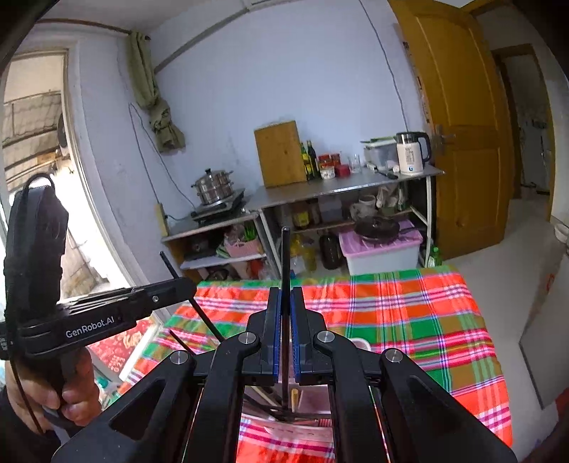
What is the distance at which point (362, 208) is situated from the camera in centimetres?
144.9

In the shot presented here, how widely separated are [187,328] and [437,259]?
144.6 cm

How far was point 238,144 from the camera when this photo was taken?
4.986 ft

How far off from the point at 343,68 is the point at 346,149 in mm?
625

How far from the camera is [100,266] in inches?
74.58

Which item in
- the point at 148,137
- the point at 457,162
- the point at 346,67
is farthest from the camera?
the point at 148,137

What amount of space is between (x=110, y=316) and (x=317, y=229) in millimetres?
1503

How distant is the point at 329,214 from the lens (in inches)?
60.08

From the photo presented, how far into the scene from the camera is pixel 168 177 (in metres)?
1.47

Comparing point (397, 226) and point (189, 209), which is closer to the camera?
point (397, 226)

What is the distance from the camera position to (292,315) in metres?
0.10

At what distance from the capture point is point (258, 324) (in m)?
0.09

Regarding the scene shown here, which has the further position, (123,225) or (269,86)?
(269,86)

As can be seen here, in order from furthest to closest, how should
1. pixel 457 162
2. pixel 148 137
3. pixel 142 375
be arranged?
pixel 148 137 → pixel 457 162 → pixel 142 375

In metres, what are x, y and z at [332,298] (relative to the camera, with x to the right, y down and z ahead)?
(0.112, 0.133, 0.472)

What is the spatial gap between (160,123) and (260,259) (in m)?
1.32

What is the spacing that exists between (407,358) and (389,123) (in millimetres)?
1674

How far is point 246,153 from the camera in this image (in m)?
1.54

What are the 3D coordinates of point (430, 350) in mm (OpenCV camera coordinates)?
(240, 182, 262)

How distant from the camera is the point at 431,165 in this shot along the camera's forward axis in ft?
3.58

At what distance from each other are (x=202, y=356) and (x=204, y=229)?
4.261 feet

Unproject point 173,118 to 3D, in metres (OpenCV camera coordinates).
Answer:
(-0.900, -0.982, 1.434)

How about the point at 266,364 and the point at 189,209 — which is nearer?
the point at 266,364
